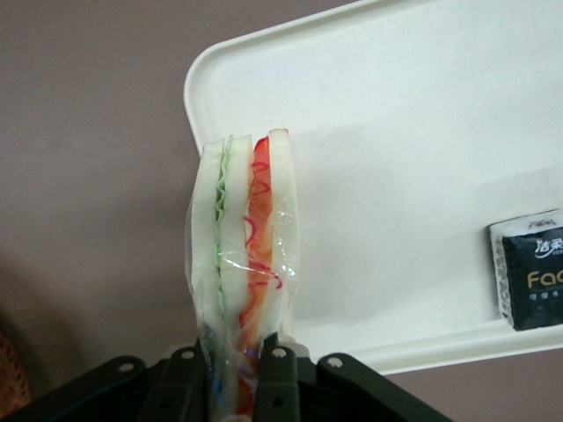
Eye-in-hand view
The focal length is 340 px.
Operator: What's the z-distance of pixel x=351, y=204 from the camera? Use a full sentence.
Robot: The estimated depth of pixel x=351, y=204 from the camera is 25.1 centimeters.
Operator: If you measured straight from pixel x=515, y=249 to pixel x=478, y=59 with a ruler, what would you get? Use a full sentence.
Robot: Measured in 3D, the distance from pixel x=515, y=249 to pixel x=478, y=59 is 12.8 centimeters.
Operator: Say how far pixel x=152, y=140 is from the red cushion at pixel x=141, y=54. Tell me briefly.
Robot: No red cushion in view, so I can't say.
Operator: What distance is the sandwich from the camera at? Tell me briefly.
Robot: The sandwich sits 15.0 centimeters from the camera.
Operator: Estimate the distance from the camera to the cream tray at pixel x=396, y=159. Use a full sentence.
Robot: The distance between the camera and the cream tray at pixel x=396, y=159 comes out to 24.0 centimeters.
